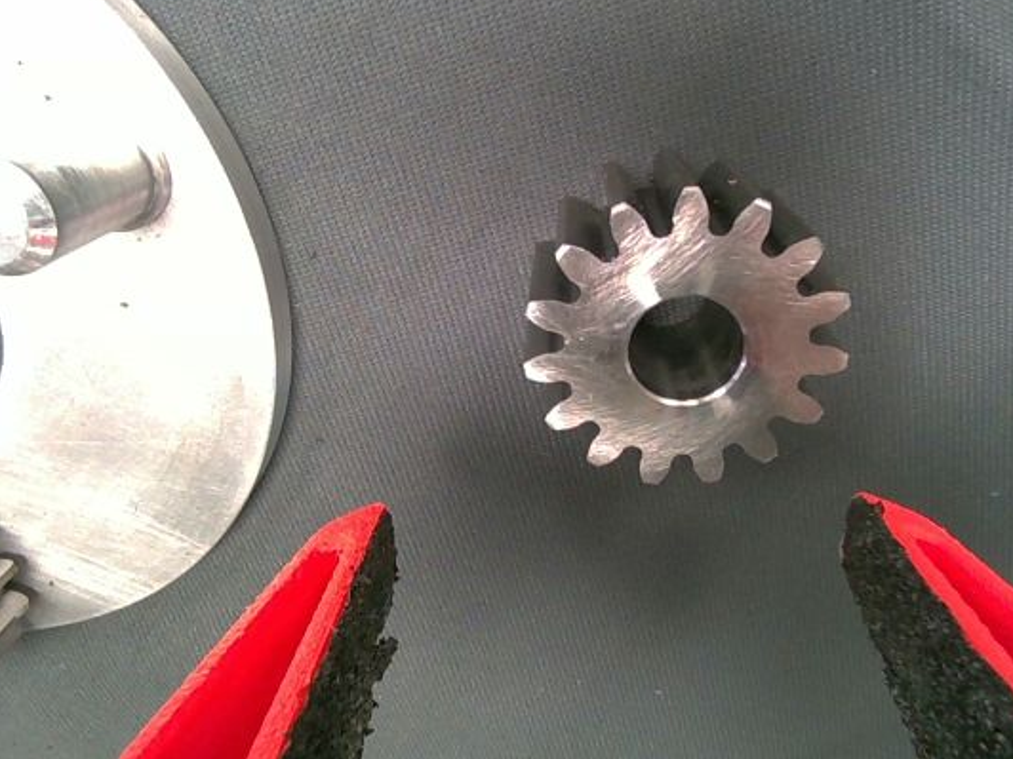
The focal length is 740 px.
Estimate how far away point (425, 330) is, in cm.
12.1
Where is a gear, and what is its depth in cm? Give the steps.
Position in the image: (684, 387)
Endpoints: (633, 446), (752, 199)
Span in the image = sqrt((752 - 633)**2 + (446 - 199)**2) = 274 px
Actual span ~ 3.6 cm
Distance = focal length * actual span / span in the image = 740 * 3.6 / 274 = 9.7 cm
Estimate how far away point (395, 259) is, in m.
0.116
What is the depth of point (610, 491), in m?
0.135
